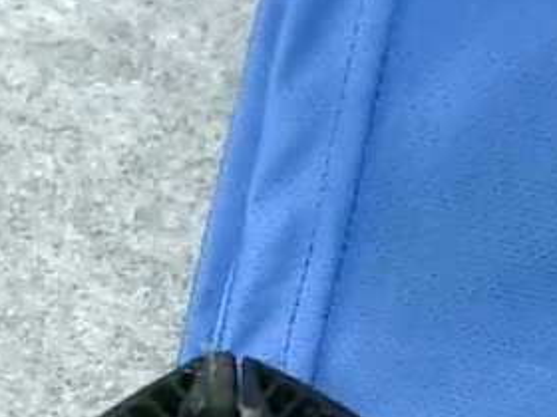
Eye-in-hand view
point (193, 245) distance to camera (inches): 6.4
point (245, 173)–point (299, 269) distance (inches): 0.7
point (245, 173) depth (inches): 6.1
distance camera to point (438, 227) (inches): 5.9
distance from camera to point (299, 269) (inches): 5.9
point (297, 346) depth value (inches): 6.0
point (140, 382) distance from viewpoint (inches): 6.7
viewer distance to point (548, 193) (inches): 5.9
